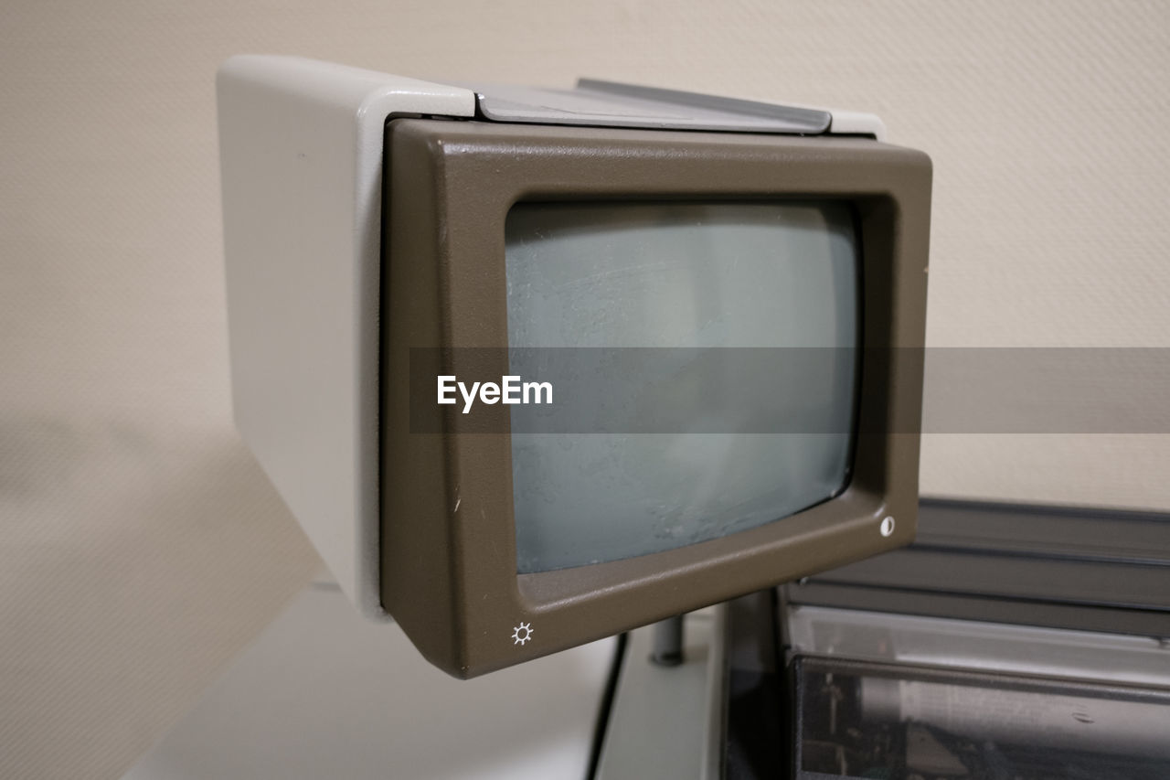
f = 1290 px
Query: Compute the depth of the gray plastic strip on top near (x=643, y=111) in camera coordinates.
Result: 59.0 cm
Query: Compute the depth of the scratched screen glass near (x=677, y=311) in camera coordinates.
Result: 58.6 cm
Query: Compute the depth of the vintage crt monitor near (x=598, y=325) in camera coordinates.
Result: 56.5 cm
